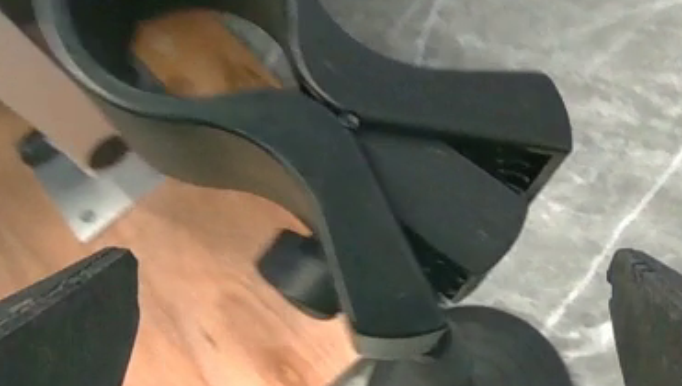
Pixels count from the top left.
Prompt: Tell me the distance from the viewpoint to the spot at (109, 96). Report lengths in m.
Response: 0.135 m

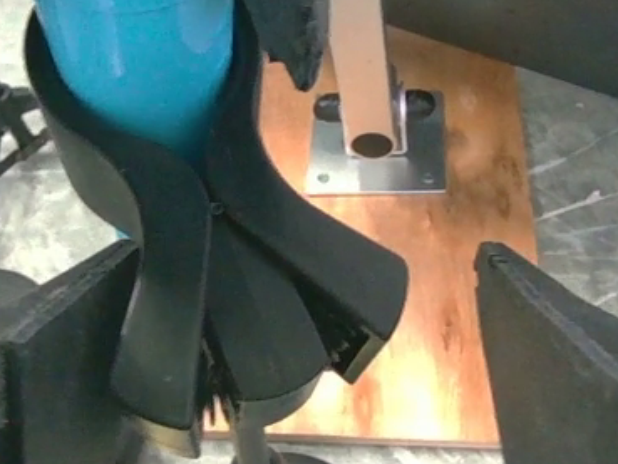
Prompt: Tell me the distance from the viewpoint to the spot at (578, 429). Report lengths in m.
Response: 0.089 m

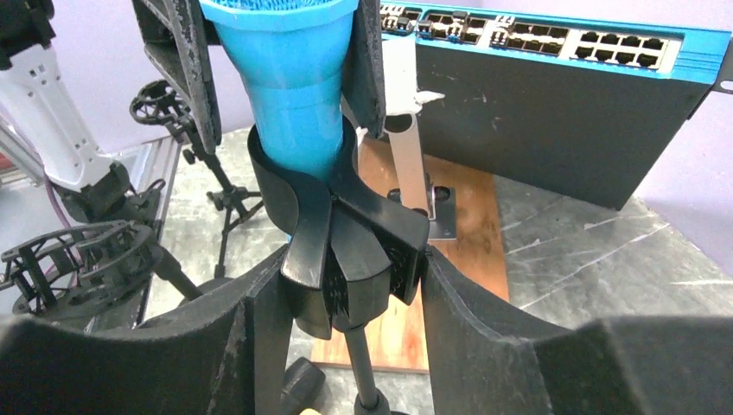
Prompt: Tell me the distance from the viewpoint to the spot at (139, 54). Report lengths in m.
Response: 0.715 m

